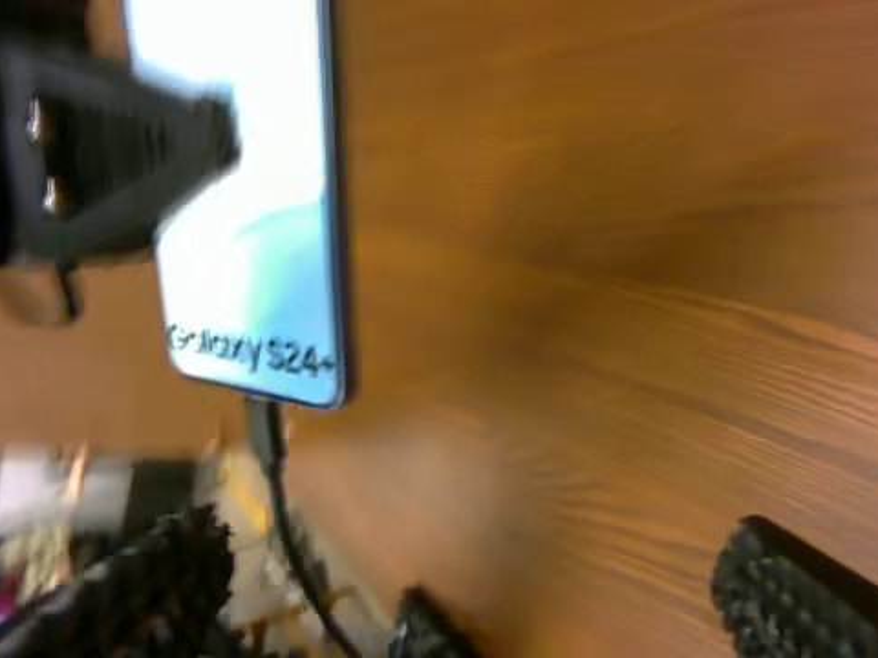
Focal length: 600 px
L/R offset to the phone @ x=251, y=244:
65 millimetres left
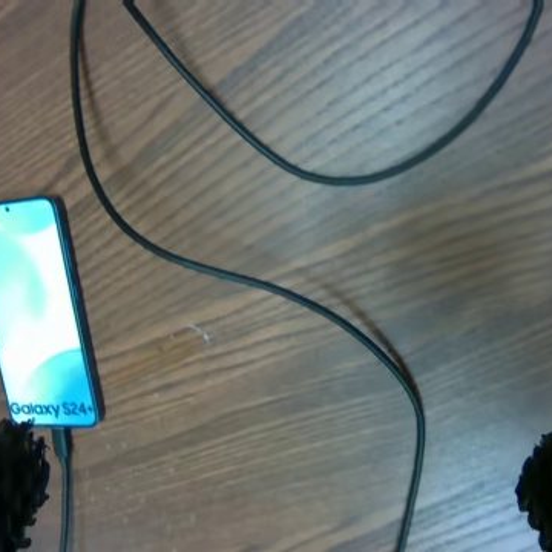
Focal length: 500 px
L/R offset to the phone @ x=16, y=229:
184 millimetres left
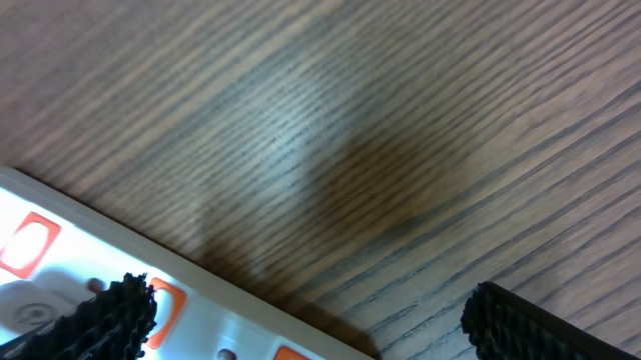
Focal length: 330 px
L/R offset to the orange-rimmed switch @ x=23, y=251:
108 millimetres left
